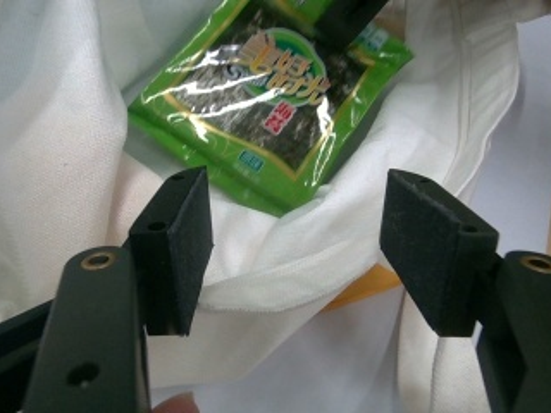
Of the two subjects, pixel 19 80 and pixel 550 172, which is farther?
pixel 550 172

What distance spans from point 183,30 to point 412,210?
0.597 ft

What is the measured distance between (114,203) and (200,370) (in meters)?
0.072

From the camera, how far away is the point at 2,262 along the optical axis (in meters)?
0.098

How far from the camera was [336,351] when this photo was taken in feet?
0.593

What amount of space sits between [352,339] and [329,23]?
0.175m

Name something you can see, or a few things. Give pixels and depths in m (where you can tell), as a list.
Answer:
- packet (269, 104): 0.209 m
- white bag (269, 276)

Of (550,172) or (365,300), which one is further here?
(550,172)

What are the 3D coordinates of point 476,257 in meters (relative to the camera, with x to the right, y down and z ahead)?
(0.042, 0.011, 0.078)

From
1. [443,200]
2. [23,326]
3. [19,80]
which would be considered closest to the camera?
[23,326]

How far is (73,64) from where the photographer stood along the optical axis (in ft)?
0.455

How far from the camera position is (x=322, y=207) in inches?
6.21

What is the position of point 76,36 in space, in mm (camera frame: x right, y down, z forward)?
(-76, -65, 141)

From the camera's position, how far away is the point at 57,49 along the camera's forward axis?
139 mm

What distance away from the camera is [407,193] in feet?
0.321

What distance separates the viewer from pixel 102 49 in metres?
0.149

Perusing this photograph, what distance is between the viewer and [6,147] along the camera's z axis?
0.406ft

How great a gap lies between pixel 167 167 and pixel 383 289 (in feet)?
0.428
